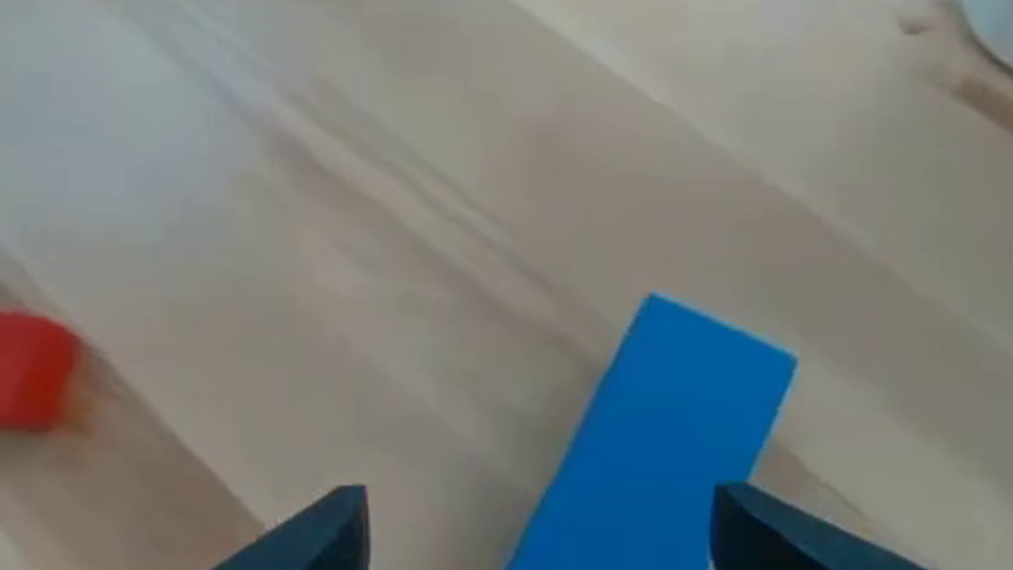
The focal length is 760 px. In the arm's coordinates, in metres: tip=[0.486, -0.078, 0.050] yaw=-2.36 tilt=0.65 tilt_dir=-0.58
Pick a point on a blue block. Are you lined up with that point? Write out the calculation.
Blue block: at (650, 477)
Spot straight below the gripper: (560, 529)
Error right in the picture: about 0.016 m
Error up in the picture: about 0.009 m
Picture right, in the arm's axes = (cos(yaw), sin(yaw)) = (cos(-2.36), sin(-2.36)) = (-0.710, -0.704)
Picture up, in the arm's axes = (-sin(yaw), cos(yaw)) = (0.704, -0.710)
Move = error right * picture right + error up * picture up = 0.016 * (-0.710, -0.704) + 0.009 * (0.704, -0.710) = (-0.005, -0.018) m
Goal = tip + move = (0.486, -0.078) + (-0.005, -0.018) = (0.481, -0.096) m
Length of the move = sqrt((-0.005)^2 + (-0.018)^2) = 0.019 m
Lined up (within 0.02 m)? 0.019 < 0.02, so yes
